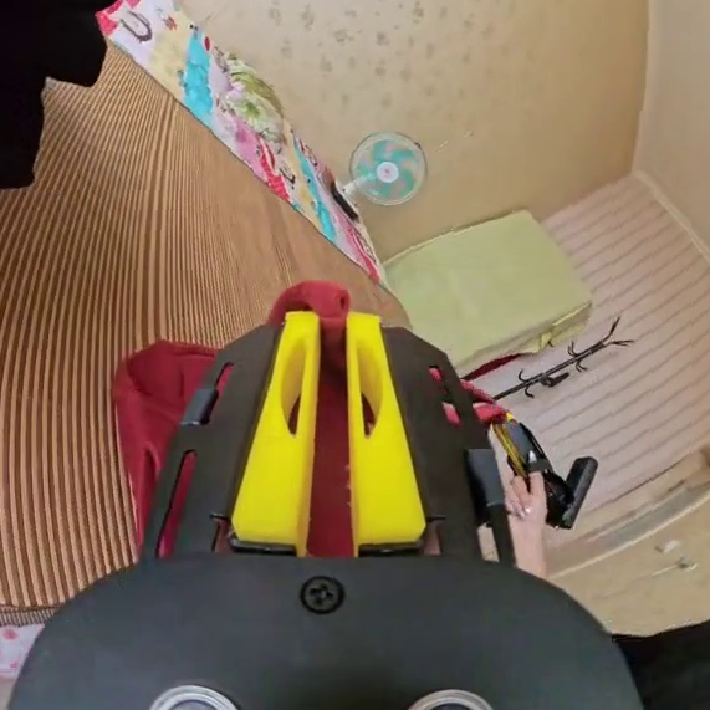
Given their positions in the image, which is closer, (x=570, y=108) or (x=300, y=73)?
(x=300, y=73)

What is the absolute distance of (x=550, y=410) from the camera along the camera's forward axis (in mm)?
2534

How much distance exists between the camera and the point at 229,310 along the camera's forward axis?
50.9 cm

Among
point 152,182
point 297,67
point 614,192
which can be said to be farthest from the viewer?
point 614,192

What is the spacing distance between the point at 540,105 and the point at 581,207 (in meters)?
1.26

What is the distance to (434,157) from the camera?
1.95 metres

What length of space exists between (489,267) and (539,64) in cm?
146.4

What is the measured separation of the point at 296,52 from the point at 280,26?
150 mm

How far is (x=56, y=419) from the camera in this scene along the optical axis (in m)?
0.22

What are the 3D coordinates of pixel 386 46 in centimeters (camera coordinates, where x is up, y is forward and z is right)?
(145.8, 126.3, 17.0)

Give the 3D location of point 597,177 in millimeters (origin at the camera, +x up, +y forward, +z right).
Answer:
(1552, 2493, 2243)

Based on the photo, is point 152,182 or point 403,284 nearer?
point 152,182

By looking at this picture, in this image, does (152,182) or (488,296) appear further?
(488,296)

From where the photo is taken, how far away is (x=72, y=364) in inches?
9.80

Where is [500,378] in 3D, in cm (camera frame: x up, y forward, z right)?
(-20.3, 269.5, 116.9)

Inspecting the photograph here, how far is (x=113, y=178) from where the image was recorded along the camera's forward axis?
0.37 m

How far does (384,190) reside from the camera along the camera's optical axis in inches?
66.74

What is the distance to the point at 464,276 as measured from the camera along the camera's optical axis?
2.52 meters

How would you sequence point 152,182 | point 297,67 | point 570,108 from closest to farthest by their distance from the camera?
point 152,182 < point 297,67 < point 570,108

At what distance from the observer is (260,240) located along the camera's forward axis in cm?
71.2

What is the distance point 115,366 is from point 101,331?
38 millimetres

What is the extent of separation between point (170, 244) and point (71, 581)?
424 mm

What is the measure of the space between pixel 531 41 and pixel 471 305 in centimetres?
179.6
